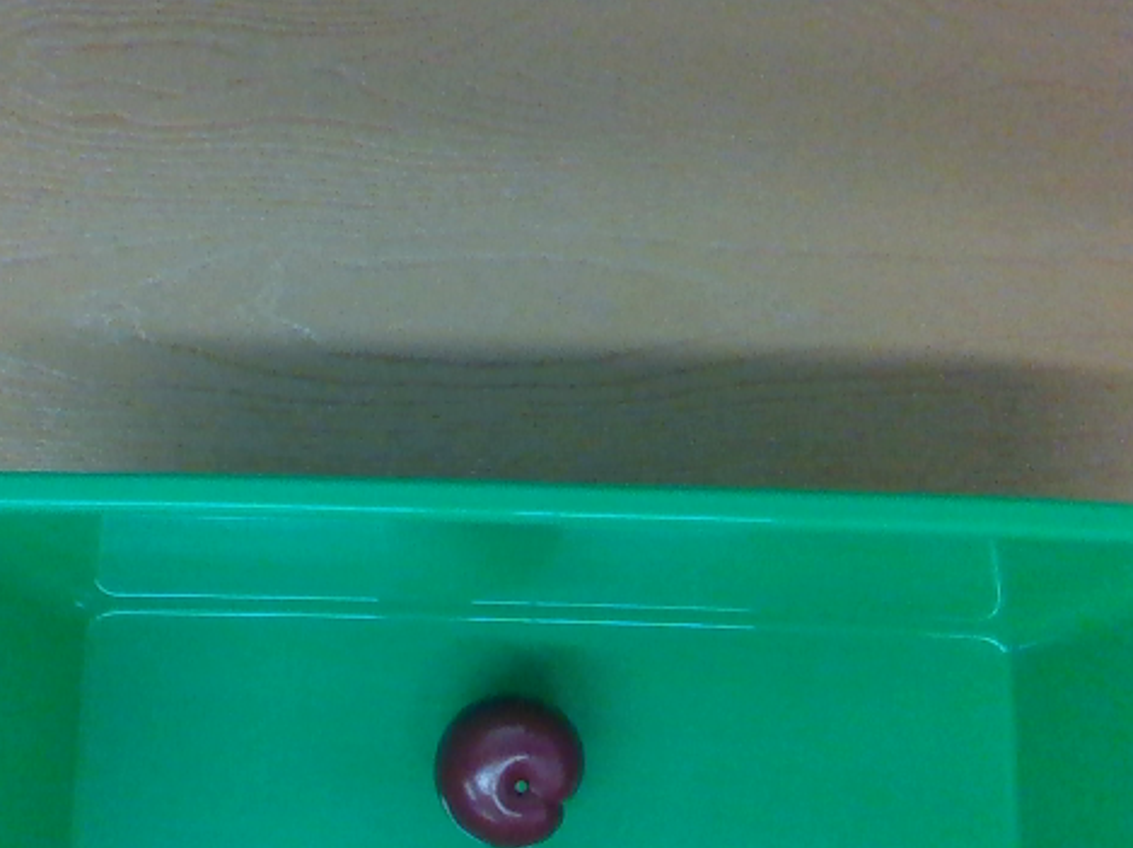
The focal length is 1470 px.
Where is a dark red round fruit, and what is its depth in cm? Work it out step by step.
Location: (510, 752)
Endpoints: (476, 834), (537, 703)
Size in the image = √((537 - 476)² + (834 - 703)²) = 145 px
Actual size ≈ 4.9 cm
Distance = focal length · actual size / size in the image = 1470 · 4.9 / 145 = 49.7 cm
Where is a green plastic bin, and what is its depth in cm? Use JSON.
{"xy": [167, 841], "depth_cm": 53.9}
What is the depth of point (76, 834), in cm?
53.8
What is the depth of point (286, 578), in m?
0.522
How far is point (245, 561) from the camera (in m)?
0.498
